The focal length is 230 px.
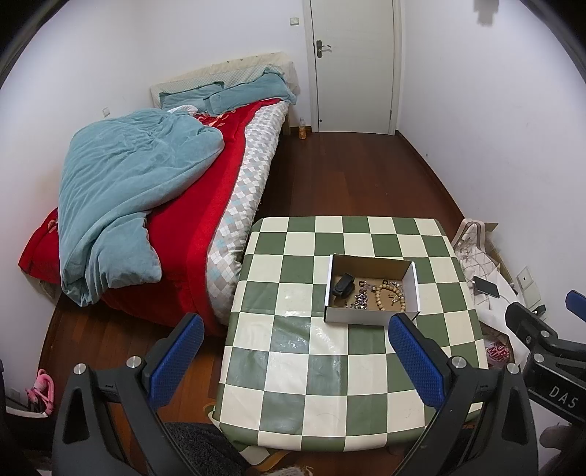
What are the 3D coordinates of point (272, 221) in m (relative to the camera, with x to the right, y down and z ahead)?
(-0.064, -0.075, 0.633)

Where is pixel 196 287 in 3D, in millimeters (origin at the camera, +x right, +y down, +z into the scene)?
(-248, 99, 520)

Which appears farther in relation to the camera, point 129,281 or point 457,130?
point 457,130

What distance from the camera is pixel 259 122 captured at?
1.19m

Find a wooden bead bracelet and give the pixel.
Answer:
[388,297]

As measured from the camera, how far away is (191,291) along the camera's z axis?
20.71 inches

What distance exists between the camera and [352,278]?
0.44 meters

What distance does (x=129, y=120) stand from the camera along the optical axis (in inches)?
33.15

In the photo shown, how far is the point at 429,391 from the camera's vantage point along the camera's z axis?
0.204 feet

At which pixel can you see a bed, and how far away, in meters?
(176, 205), 0.636 meters

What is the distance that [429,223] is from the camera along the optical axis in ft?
1.93

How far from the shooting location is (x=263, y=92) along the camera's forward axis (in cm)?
156.1

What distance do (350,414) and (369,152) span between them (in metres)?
1.99

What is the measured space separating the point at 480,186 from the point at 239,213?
1.25 meters

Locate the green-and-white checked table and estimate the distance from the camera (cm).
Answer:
(315,370), 36.7 cm

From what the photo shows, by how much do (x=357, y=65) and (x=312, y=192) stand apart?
1.47m

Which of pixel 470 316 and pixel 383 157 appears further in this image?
pixel 383 157

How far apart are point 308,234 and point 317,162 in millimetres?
1331

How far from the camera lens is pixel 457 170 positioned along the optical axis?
3.669 feet

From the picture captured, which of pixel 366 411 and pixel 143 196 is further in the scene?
pixel 143 196

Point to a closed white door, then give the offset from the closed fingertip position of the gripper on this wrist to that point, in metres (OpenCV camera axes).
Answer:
(353, 66), offset (0.566, -1.779, 1.449)

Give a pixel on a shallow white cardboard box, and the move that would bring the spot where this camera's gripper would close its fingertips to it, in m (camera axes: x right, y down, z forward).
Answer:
(370, 316), offset (0.138, 0.089, 0.252)

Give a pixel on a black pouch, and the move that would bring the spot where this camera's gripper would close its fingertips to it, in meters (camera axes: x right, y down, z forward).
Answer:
[343, 285], offset (0.094, 0.036, 0.292)
